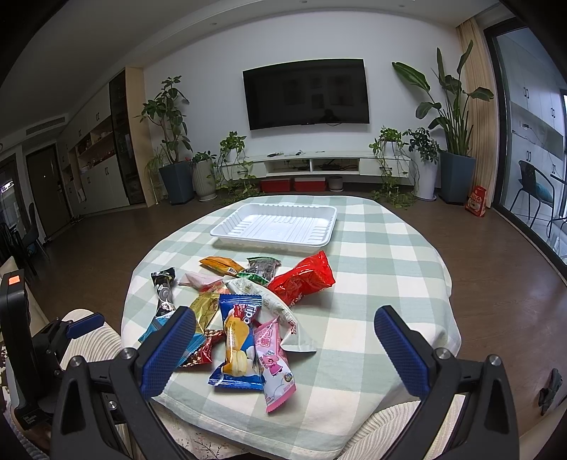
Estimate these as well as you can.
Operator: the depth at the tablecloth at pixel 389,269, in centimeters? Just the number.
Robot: 35.7
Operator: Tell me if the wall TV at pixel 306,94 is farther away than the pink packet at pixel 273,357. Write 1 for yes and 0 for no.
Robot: 1
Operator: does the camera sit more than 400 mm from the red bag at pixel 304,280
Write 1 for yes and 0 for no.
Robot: 0
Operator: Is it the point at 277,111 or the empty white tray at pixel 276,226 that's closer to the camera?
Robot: empty white tray at pixel 276,226
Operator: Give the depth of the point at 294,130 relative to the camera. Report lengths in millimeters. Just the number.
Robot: 2173
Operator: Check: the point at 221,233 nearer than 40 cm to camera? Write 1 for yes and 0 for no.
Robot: 0
